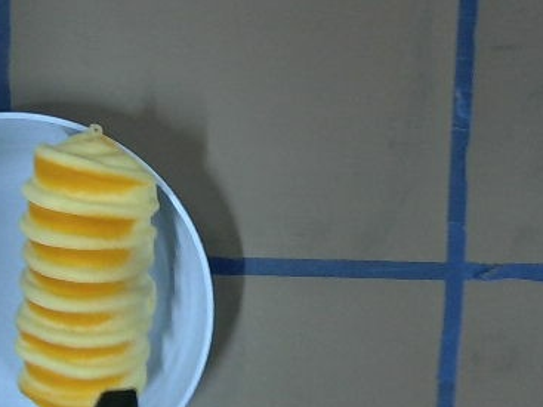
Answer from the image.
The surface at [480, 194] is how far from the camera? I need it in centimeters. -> About 36.4 centimeters.
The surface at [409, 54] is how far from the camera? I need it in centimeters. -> About 35.1 centimeters.
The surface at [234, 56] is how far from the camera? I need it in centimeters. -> About 35.6 centimeters.
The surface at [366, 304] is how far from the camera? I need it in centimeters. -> About 37.8 centimeters.
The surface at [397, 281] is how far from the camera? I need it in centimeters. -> About 37.5 centimeters.
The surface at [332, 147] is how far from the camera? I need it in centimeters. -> About 36.3 centimeters.
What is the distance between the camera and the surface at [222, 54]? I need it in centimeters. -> Looks like 35.6 centimeters.
